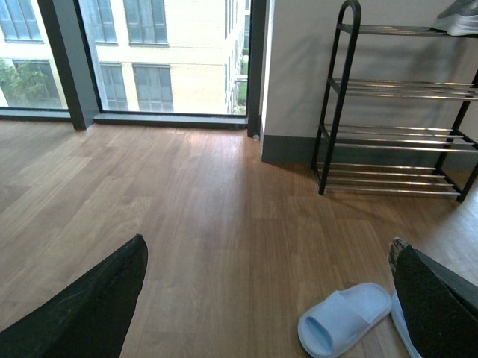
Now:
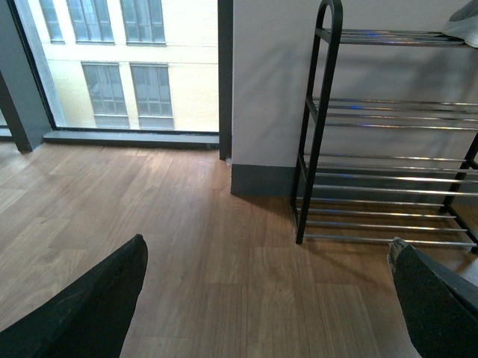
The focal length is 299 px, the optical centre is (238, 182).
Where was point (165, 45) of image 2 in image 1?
[167, 46]
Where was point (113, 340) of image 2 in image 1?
on the gripper
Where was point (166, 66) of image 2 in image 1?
[168, 66]
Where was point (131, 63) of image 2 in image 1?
[133, 64]
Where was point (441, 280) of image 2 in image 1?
on the gripper
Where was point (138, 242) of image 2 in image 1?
on the gripper
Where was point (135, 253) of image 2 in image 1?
on the gripper
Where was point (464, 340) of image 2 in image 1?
on the gripper
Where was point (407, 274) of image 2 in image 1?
on the gripper
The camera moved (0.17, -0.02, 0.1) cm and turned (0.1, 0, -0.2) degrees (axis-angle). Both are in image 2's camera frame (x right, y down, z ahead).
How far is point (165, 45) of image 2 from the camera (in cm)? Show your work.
Match in image 1: (167, 46)
Lens distortion: small
Corrected for the turn = (167, 46) rotated by (-0.1, 0, 0.2) degrees = (168, 46)
Parallax in x = 168 - 165 = 3 px, too small to triangulate
Depth by eye ≈ 126.0 cm
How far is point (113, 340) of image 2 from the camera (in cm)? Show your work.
Match in image 1: it moves with the camera, so can't triangulate
Depth by eye ≈ 8.0 cm
